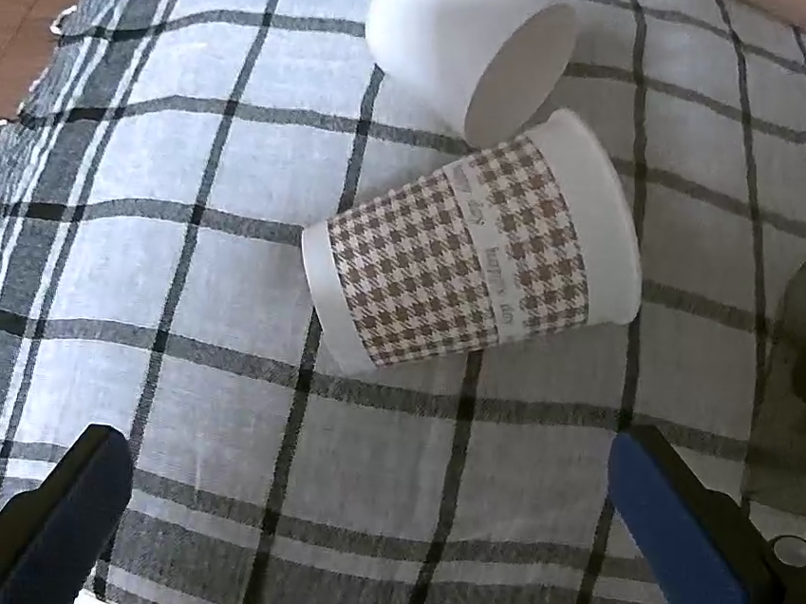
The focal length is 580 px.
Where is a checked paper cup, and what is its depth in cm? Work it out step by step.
Location: (516, 242)
Endpoints: (311, 287), (628, 208)
Apparent size = sqrt((628 - 311)^2 + (287 - 208)^2) = 327 px
True size ≈ 9.3 cm
Depth = focal length * true size / apparent size = 580 * 9.3 / 327 = 16.5 cm
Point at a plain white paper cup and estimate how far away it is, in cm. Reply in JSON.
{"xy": [474, 37], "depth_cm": 18.4}
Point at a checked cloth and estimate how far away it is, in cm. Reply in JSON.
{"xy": [416, 525], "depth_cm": 18.7}
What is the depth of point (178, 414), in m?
0.206
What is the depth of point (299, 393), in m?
0.207
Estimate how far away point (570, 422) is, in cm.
19.6
